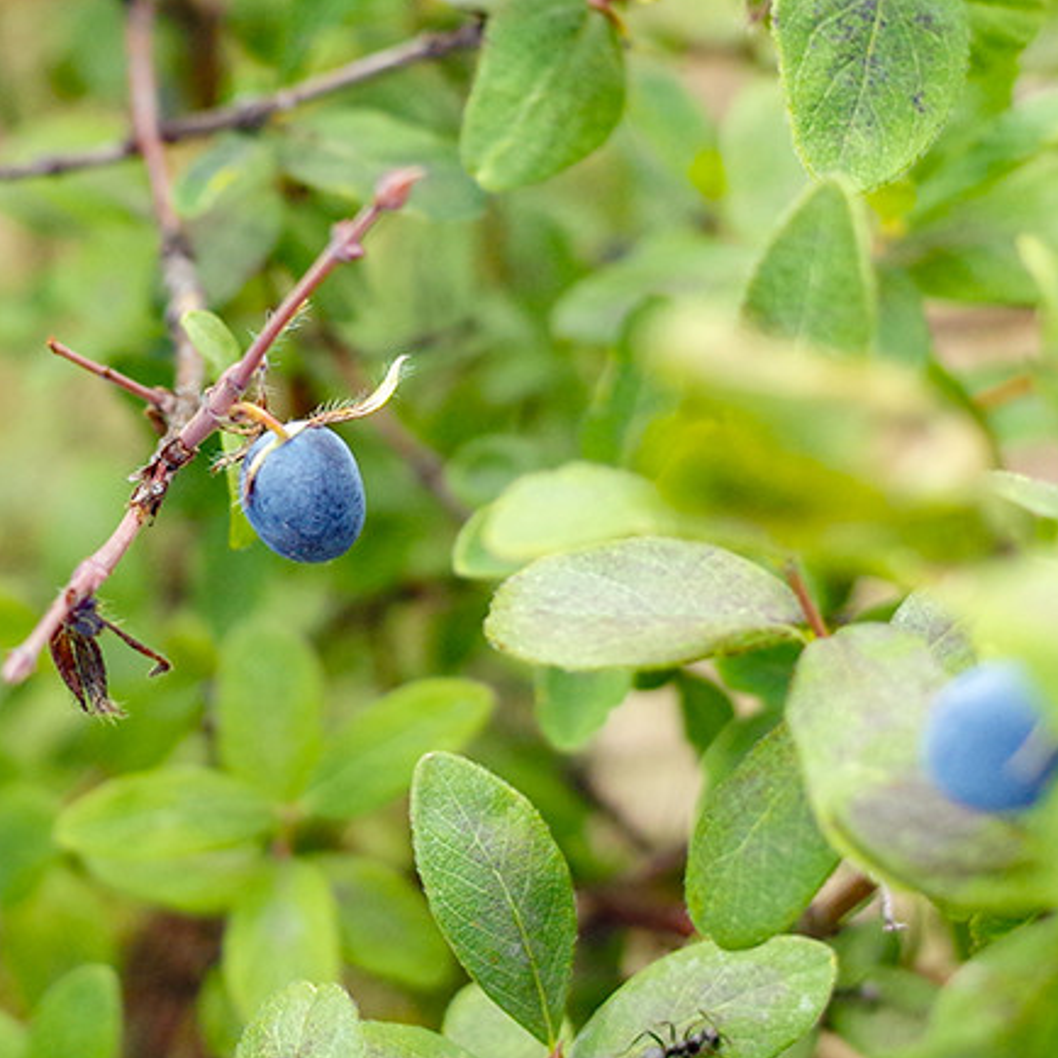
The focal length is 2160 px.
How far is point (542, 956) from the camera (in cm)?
21.2
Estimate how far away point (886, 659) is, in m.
0.177
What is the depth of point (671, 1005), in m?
0.206
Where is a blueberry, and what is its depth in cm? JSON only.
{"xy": [990, 739], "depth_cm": 15.5}
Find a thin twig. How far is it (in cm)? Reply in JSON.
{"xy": [205, 422], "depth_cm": 19.8}
